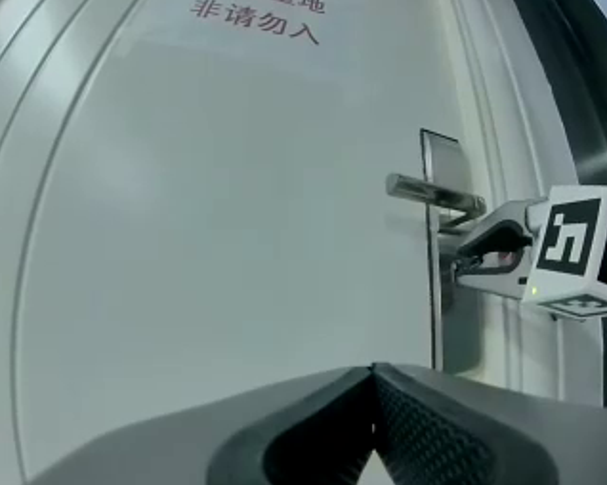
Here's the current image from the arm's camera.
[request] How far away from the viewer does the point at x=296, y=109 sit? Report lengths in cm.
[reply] It's about 32.9 cm away.
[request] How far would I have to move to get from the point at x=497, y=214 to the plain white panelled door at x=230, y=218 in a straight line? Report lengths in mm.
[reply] I get 273 mm.
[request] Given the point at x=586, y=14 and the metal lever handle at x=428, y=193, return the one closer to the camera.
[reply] The metal lever handle at x=428, y=193 is the nearer one.
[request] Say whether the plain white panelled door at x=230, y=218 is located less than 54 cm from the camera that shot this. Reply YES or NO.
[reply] YES
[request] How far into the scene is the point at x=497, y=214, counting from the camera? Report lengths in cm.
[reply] I'd estimate 25.2 cm.
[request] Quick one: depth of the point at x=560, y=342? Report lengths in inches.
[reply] It's roughly 11.1 in from the lens.
